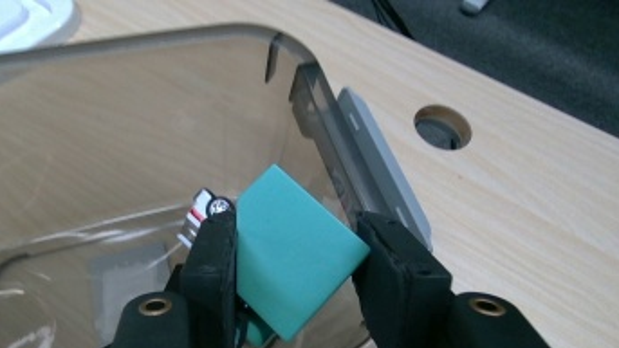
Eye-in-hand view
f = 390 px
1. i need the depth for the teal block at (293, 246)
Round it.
4 inches
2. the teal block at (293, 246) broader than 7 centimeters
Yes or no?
no
